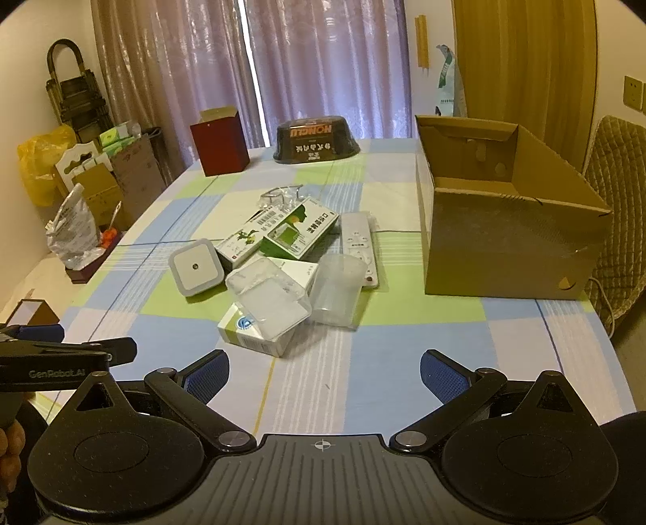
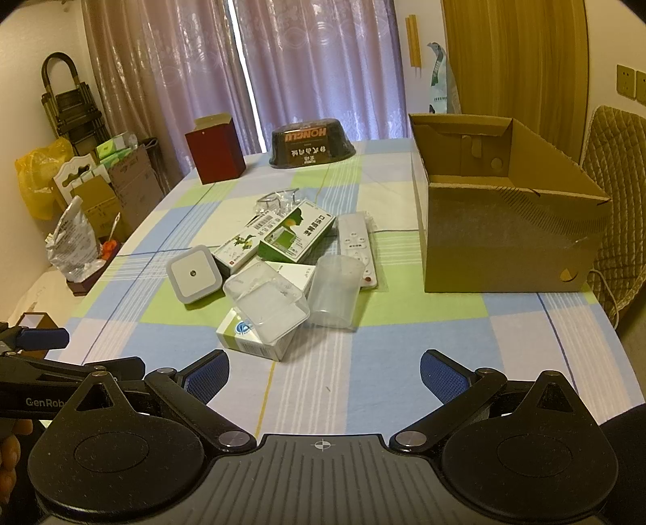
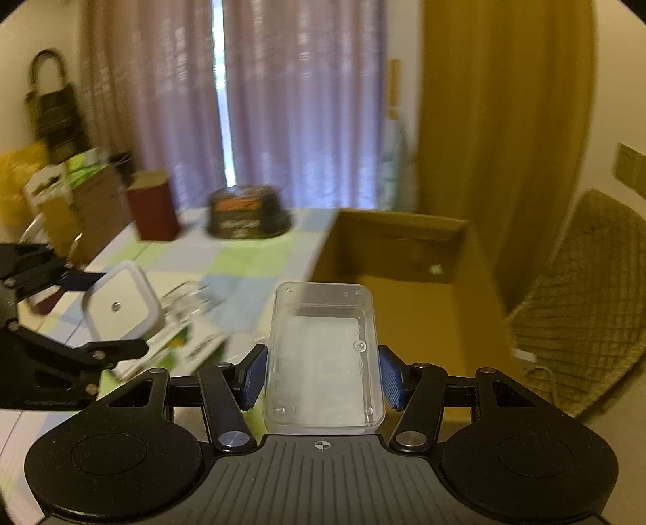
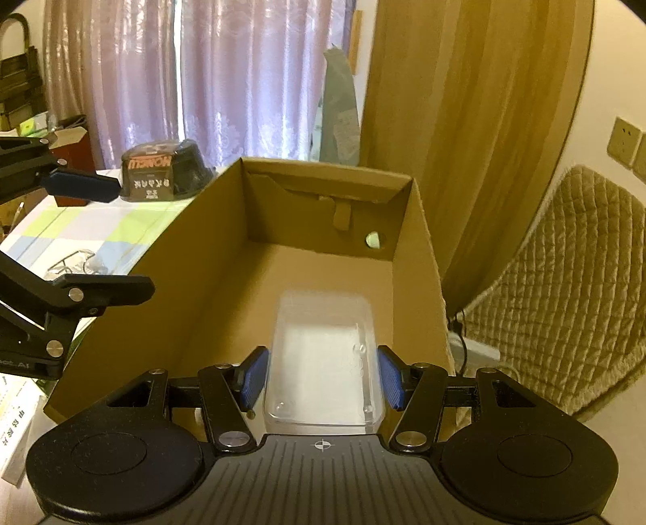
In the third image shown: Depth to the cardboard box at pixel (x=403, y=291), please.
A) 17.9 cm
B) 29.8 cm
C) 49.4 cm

C

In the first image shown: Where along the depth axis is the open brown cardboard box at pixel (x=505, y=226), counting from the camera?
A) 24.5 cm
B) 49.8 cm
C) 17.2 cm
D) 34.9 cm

A

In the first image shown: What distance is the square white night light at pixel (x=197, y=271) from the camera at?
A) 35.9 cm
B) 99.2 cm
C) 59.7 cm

A

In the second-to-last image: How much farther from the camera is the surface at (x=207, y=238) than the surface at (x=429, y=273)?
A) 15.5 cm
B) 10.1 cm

A

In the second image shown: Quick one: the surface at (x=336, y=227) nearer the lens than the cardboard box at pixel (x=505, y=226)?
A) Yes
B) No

B

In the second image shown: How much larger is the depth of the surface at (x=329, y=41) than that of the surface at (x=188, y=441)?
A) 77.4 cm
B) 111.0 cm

B

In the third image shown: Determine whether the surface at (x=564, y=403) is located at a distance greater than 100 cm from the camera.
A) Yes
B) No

B

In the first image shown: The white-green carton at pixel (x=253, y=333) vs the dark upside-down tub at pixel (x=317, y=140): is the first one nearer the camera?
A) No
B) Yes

B

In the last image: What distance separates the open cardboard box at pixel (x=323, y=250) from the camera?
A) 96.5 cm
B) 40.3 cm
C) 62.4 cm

B

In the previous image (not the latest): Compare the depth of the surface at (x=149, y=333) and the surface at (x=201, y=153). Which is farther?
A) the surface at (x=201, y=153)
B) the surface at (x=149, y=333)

A

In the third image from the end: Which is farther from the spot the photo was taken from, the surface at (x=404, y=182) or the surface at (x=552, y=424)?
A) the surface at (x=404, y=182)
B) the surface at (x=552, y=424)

A

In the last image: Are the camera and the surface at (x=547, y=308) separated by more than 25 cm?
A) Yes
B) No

A

